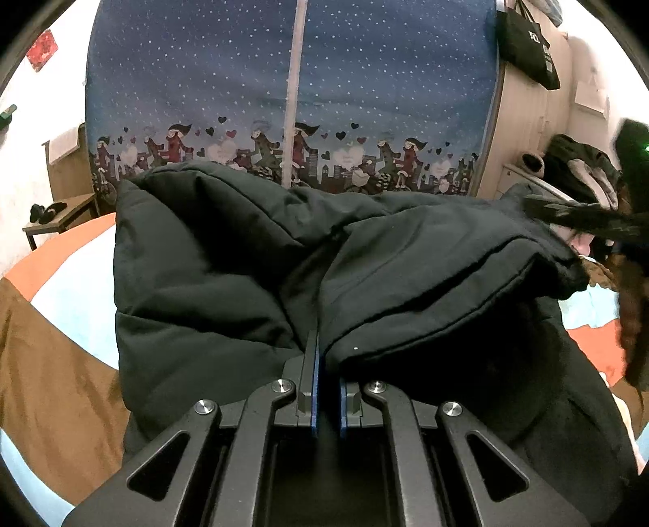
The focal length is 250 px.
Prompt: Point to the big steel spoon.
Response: big steel spoon not visible

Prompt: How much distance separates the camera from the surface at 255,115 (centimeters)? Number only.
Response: 56.5

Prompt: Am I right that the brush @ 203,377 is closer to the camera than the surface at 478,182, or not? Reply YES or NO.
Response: not found

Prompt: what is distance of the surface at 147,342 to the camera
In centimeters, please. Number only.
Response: 10.3

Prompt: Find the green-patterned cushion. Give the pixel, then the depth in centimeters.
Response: not in frame

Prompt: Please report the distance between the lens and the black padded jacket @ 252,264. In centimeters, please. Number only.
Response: 16.4

